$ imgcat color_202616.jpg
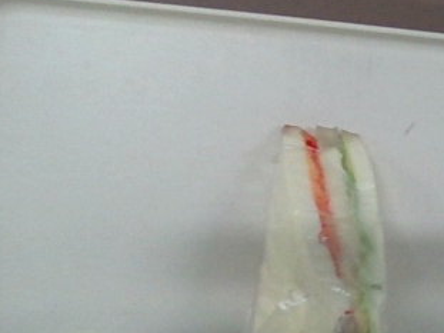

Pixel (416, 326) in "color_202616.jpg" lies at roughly 328 mm from the camera.
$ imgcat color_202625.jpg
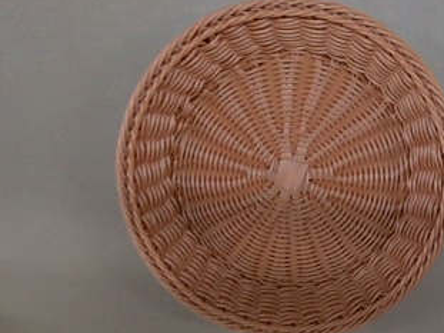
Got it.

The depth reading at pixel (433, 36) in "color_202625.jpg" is 485 mm.
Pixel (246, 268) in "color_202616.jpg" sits 333 mm from the camera.
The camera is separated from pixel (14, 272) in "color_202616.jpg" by 340 mm.
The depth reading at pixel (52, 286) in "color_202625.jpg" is 585 mm.
